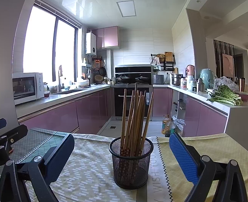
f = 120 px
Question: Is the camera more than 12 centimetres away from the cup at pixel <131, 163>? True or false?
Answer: True

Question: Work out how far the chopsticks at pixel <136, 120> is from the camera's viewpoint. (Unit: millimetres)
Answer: 265

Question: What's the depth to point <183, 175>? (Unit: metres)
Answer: 0.219

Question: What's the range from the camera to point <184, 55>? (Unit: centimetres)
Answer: 195.0

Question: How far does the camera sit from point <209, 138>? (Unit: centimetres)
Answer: 35.3

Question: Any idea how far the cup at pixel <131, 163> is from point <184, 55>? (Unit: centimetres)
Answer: 233.7

